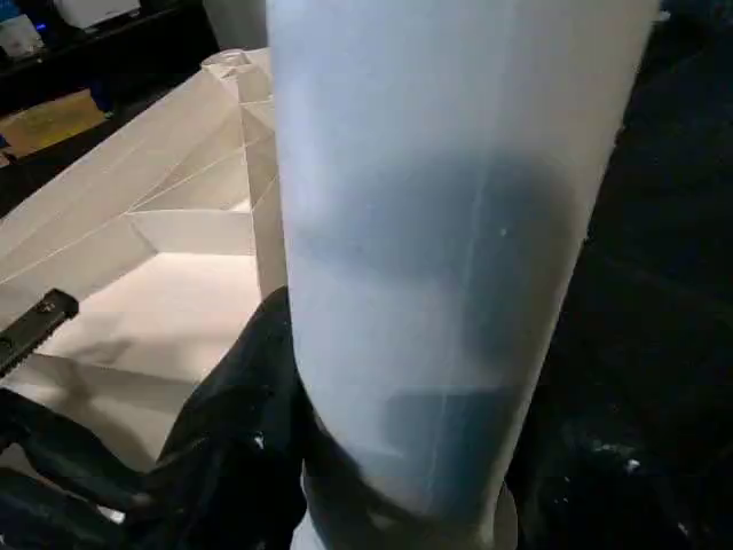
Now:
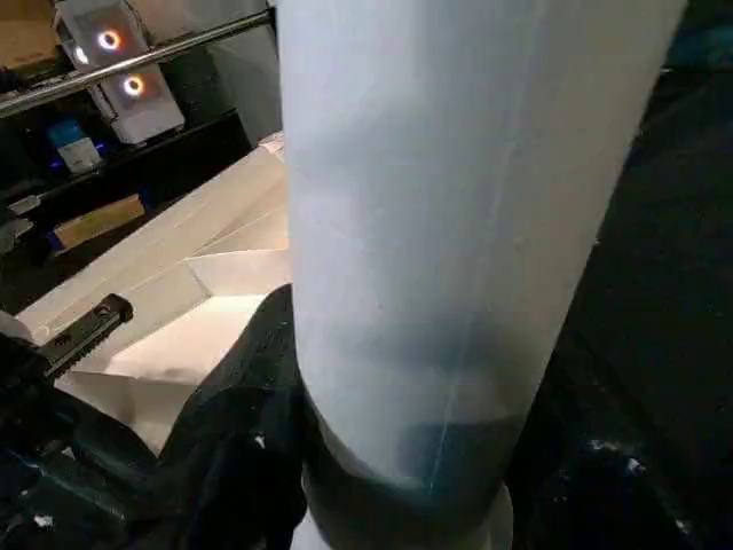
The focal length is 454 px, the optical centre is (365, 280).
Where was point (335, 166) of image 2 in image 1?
out of view
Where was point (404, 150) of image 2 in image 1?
out of view
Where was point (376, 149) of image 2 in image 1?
out of view
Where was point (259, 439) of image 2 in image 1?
on the gripper
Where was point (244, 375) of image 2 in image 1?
on the gripper
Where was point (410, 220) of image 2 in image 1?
out of view
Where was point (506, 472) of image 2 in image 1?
on the gripper
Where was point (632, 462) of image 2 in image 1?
on the gripper
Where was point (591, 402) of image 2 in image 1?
on the gripper
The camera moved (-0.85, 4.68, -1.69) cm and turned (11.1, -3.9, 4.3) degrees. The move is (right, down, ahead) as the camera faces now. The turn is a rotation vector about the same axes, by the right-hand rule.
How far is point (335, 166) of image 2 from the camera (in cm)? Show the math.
Same point in image 1: out of view, so can't triangulate
Depth ≈ 4.9 cm
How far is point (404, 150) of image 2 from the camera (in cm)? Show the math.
Same point in image 1: out of view, so can't triangulate
Depth ≈ 4.5 cm
